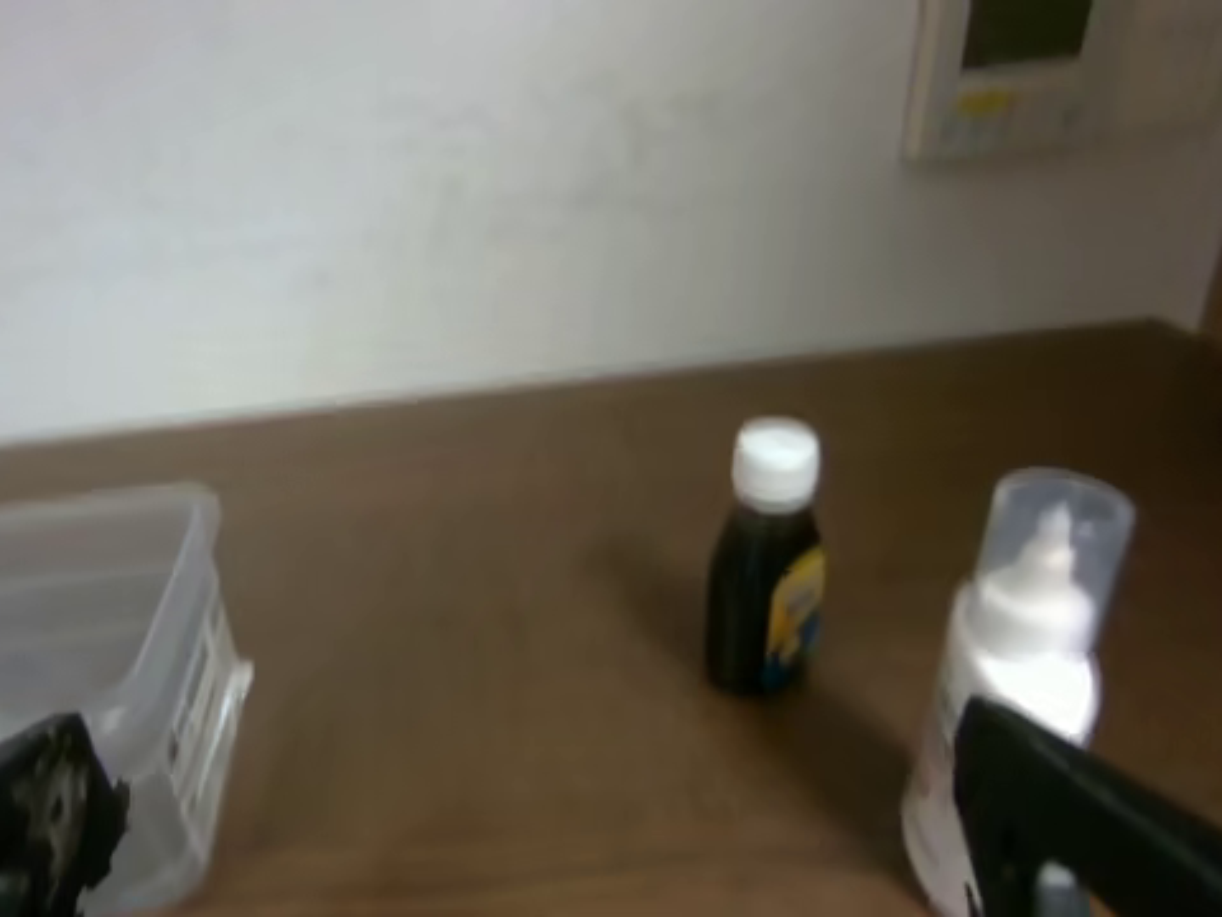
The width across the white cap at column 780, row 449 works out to 30 millimeters.
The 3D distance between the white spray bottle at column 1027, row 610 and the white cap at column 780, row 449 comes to 102 millimeters.
